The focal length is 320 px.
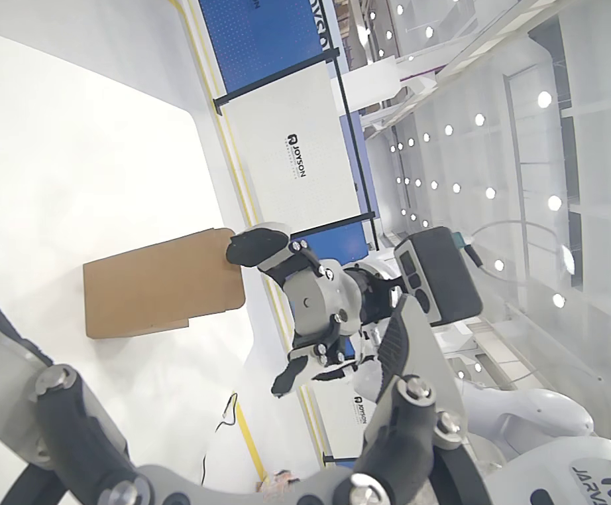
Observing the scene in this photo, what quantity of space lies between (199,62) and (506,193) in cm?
514.4

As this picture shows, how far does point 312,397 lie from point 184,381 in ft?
11.177

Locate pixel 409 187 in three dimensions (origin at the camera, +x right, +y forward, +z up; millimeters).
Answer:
(2091, 7109, 1312)

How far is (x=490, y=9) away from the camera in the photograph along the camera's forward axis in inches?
181.80

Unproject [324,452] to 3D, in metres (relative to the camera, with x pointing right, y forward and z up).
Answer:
(0.254, 3.665, -2.392)

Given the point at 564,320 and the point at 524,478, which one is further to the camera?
the point at 564,320

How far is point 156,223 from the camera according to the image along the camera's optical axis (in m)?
0.472

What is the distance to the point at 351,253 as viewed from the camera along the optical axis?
3.218 m

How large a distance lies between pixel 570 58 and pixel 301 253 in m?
5.482

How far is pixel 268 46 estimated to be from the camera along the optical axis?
9.069 feet

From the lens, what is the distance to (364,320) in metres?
0.321

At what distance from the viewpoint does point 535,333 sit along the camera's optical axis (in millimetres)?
5790

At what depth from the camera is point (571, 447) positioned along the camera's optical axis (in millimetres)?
421

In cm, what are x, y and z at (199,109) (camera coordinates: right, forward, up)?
(-87.8, 262.8, 119.2)

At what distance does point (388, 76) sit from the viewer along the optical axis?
17.411ft

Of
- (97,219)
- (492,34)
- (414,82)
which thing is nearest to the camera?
(97,219)

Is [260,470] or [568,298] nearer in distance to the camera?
[260,470]

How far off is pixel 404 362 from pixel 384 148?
7246 mm

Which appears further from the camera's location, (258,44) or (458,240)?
(258,44)

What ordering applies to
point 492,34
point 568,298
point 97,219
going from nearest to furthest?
point 97,219 < point 492,34 < point 568,298

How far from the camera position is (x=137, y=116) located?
489mm

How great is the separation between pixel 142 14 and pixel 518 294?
21.910 feet

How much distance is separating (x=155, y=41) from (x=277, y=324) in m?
2.642
